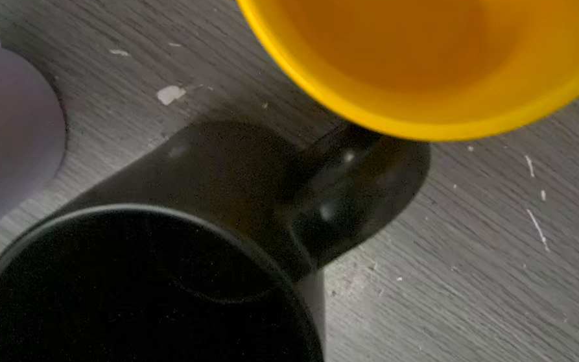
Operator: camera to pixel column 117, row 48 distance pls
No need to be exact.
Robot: 7 inches.
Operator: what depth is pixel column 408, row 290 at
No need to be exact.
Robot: 8 inches.
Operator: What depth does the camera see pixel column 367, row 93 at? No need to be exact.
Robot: 3 inches.
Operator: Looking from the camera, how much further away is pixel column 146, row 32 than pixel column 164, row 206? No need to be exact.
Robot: 3 inches.
